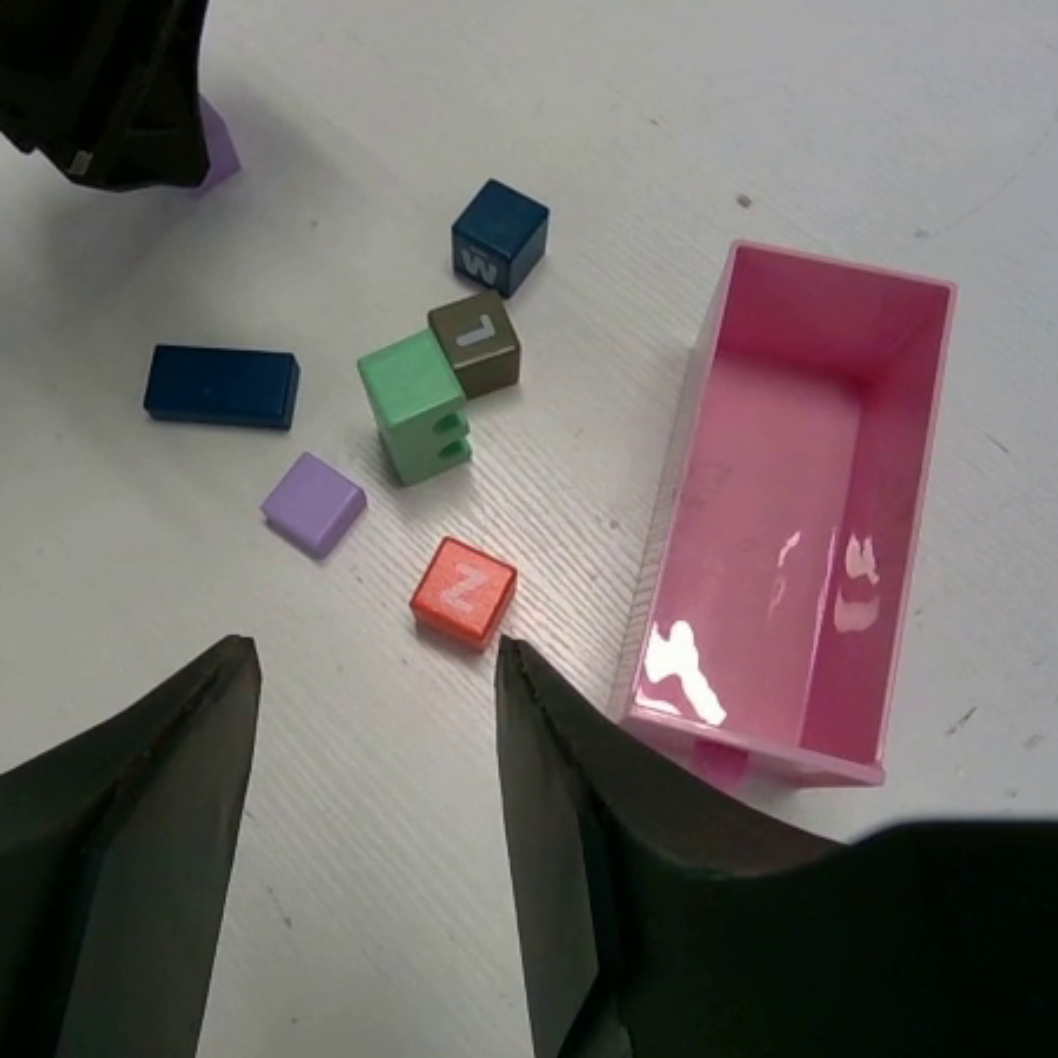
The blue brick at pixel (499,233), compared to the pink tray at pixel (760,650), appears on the left side in the image.
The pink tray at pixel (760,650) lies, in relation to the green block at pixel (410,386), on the right side of it in the image.
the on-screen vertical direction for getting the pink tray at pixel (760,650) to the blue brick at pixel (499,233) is up
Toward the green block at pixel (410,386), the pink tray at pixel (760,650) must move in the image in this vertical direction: up.
